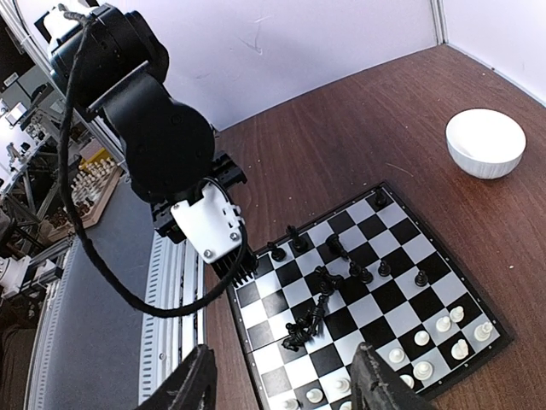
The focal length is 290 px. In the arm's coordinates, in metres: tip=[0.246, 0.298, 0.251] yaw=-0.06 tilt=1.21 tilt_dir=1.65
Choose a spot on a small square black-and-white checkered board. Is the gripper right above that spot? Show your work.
Small square black-and-white checkered board: pixel (384, 312)
Going straight down, the gripper lands at: (359, 399)
Gap right in the picture ≈ 0.042 m
Gap up in the picture ≈ 0.091 m
Picture right, in the arm's axes = (cos(yaw), sin(yaw)) = (cos(-0.06), sin(-0.06)) = (0.998, -0.060)
Picture up, in the arm's axes = (-sin(yaw), cos(yaw)) = (0.060, 0.998)
Move = gap right · picture right + gap up · picture up = 0.042 · (0.998, -0.060) + 0.091 · (0.060, 0.998) = (0.047, 0.088) m
Target = tip + move = (0.246, 0.298) + (0.047, 0.088) = (0.293, 0.386) m
Distance to move = √(0.047² + 0.088²) = 0.100 m
Lined up (within 0.02 m)? 0.100 ≥ 0.02, so no
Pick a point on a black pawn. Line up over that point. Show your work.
Black pawn: pixel (277, 252)
Going straight down, the gripper lands at: (359, 399)
Gap right in the picture ≈ -0.081 m
Gap up in the picture ≈ 0.199 m
Picture right, in the arm's axes = (cos(yaw), sin(yaw)) = (cos(-0.06), sin(-0.06)) = (0.998, -0.060)
Picture up, in the arm's axes = (-sin(yaw), cos(yaw)) = (0.060, 0.998)
Move = gap right · picture right + gap up · picture up = -0.081 · (0.998, -0.060) + 0.199 · (0.060, 0.998) = (-0.069, 0.203) m
Target = tip + move = (0.246, 0.298) + (-0.069, 0.203) = (0.177, 0.501) m
Distance to move = √((-0.069)² + 0.203²) = 0.214 m
Lined up to begin with (within 0.02 m)? 0.214 ≥ 0.02, so no
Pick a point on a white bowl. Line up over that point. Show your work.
White bowl: pixel (486, 140)
Going straight down, the gripper lands at: (359, 399)
Gap right in the picture ≈ 0.269 m
Gap up in the picture ≈ 0.292 m
Picture right, in the arm's axes = (cos(yaw), sin(yaw)) = (cos(-0.06), sin(-0.06)) = (0.998, -0.060)
Picture up, in the arm's axes = (-sin(yaw), cos(yaw)) = (0.060, 0.998)
Move = gap right · picture right + gap up · picture up = 0.269 · (0.998, -0.060) + 0.292 · (0.060, 0.998) = (0.286, 0.275) m
Target = tip + move = (0.246, 0.298) + (0.286, 0.275) = (0.532, 0.573) m
Distance to move = √(0.286² + 0.275²) = 0.397 m
Lined up to begin with (within 0.02 m)? 0.397 ≥ 0.02, so no
